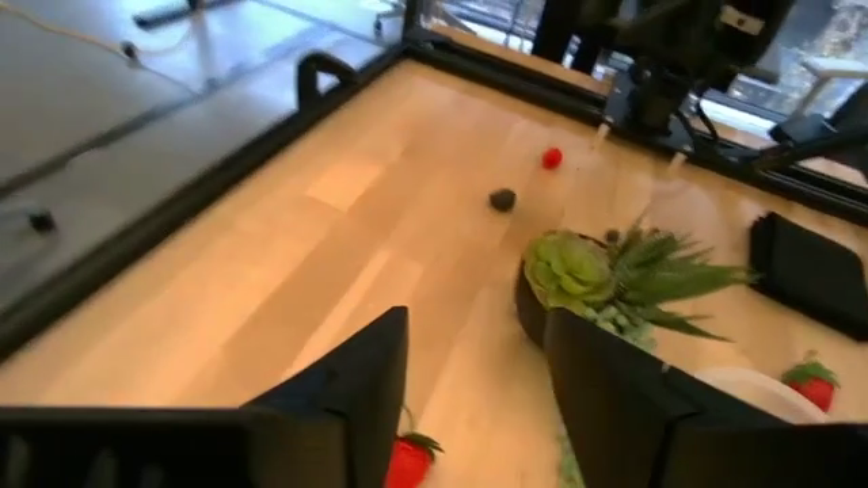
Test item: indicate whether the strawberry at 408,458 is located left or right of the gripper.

left

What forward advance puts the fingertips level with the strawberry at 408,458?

around 10 centimeters

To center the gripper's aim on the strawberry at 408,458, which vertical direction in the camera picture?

down

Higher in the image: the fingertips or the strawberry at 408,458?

the fingertips

